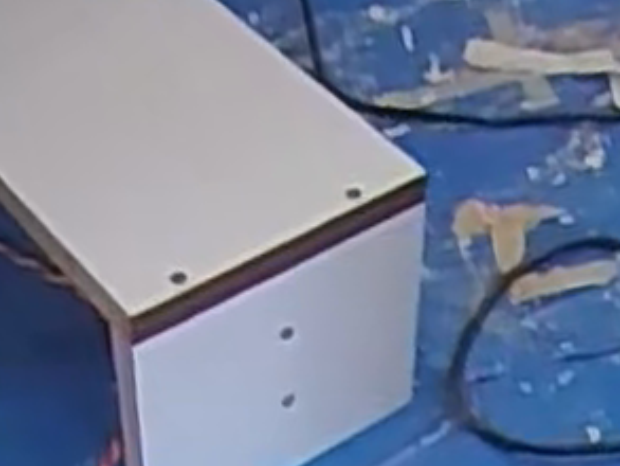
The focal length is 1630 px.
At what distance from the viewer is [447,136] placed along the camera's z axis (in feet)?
3.610

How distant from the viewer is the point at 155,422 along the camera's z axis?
819mm

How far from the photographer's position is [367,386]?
897 millimetres

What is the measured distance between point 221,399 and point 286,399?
0.152 feet

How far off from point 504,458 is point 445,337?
95 millimetres

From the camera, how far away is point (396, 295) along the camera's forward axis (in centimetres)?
86.2

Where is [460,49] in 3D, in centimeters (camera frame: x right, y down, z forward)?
(10.7, -13.0, 115.2)

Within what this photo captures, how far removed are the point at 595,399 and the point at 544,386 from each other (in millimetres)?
30

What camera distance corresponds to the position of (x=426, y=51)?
1.156 metres

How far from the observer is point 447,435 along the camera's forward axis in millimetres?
918

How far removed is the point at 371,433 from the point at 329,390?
0.124 feet

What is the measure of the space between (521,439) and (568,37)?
366 mm

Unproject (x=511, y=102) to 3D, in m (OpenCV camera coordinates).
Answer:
(0.137, -0.089, 1.105)

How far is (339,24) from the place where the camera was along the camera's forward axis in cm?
116.3

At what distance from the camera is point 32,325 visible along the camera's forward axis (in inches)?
38.05

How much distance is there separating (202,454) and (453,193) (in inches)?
12.34

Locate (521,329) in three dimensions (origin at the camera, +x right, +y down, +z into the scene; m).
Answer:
(0.127, 0.058, 0.977)

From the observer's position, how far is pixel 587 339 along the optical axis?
96.9 cm
